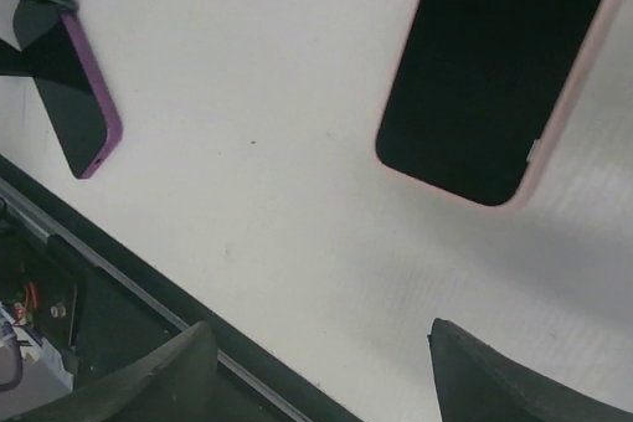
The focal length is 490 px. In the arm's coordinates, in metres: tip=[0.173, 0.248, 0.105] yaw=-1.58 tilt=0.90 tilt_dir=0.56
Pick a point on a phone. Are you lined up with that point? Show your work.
Phone: pixel (502, 47)
Spot straight below the gripper: (440, 284)
Error right in the picture ≈ 0.027 m
Error up in the picture ≈ 0.098 m
Picture right, in the arm's axes = (cos(yaw), sin(yaw)) = (cos(-1.58), sin(-1.58)) = (-0.009, -1.000)
Picture up, in the arm's axes = (-sin(yaw), cos(yaw)) = (1.000, -0.009)
Move = error right * picture right + error up * picture up = 0.027 * (-0.009, -1.000) + 0.098 * (1.000, -0.009) = (0.098, -0.028) m
Goal = tip + move = (0.173, 0.248) + (0.098, -0.028) = (0.271, 0.220) m
Length of the move = sqrt(0.098^2 + (-0.028)^2) = 0.102 m
Lined up (within 0.02 m)? 0.102 >= 0.02, so no
